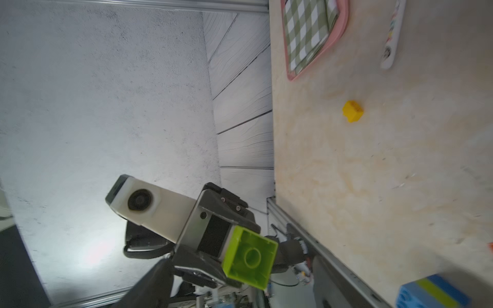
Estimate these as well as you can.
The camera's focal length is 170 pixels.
**Question:** Based on the image, is the small lime-green square plastic brick at column 250, row 252 more than 80 millimetres across? (yes/no)
**Answer:** no

**Question:** In terms of the image's left and right, which way does the small lime-green square plastic brick at column 250, row 252 go to reach the pink tray at column 327, row 44?
**Answer:** right

**Question:** Is the small yellow plastic brick at column 351, row 109 to the right of the small lime-green square plastic brick at column 250, row 252 or to the left of it, in the image?
**Answer:** right

**Question:** quick one: in the image, would the pink tray at column 327, row 44 go down or up to get to the small lime-green square plastic brick at column 250, row 252?
**Answer:** down

**Question:** quick one: in the image, would the pink tray at column 327, row 44 go down or up to get to the small yellow plastic brick at column 351, row 109?
**Answer:** down

**Question:** For the small yellow plastic brick at column 351, row 109 to reach the small lime-green square plastic brick at column 250, row 252, which depth direction relative to the camera is needed: farther or closer?
**Answer:** closer

